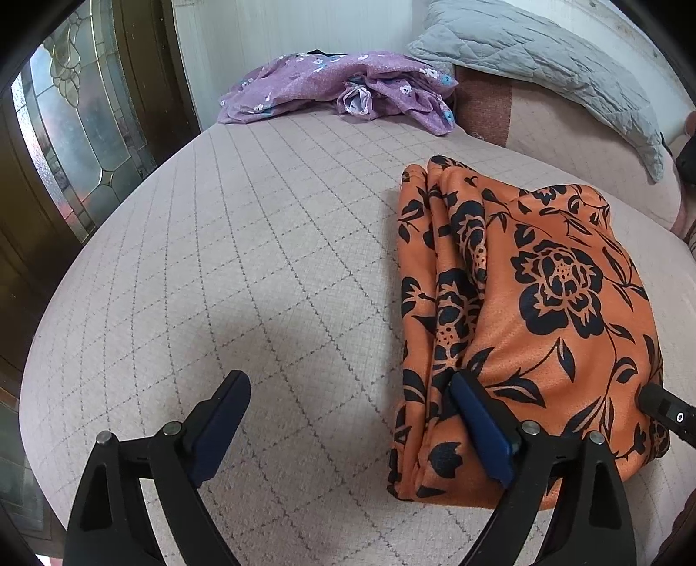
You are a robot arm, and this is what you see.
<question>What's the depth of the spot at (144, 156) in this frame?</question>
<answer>about 55.9 centimeters</answer>
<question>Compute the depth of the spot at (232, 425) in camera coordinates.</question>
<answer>about 8.6 centimeters</answer>
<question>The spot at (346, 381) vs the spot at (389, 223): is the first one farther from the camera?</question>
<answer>nope</answer>
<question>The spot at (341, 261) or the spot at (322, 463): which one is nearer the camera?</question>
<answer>the spot at (322, 463)</answer>
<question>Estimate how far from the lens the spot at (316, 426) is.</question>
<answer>about 12.6 centimeters</answer>
